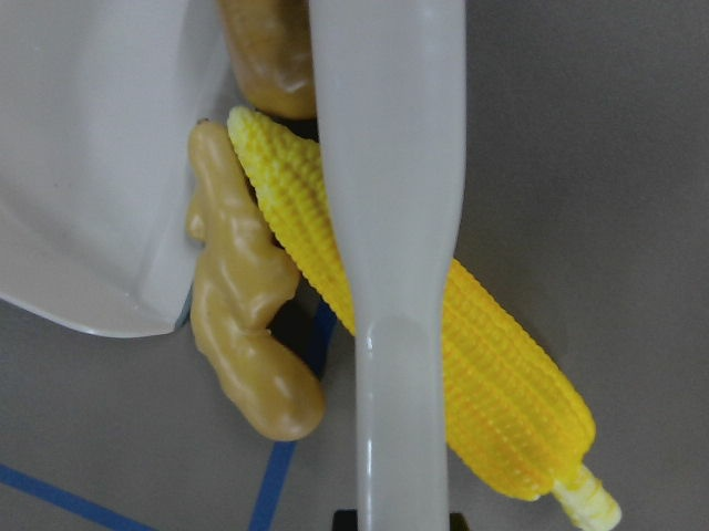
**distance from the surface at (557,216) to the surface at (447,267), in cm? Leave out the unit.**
10.0

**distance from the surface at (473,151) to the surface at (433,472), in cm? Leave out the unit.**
13.5

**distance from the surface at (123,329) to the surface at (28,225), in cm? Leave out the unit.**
7.6

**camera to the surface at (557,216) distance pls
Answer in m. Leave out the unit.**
0.210

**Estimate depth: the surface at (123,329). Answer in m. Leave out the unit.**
0.226

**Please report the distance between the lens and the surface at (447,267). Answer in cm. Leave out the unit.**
13.2

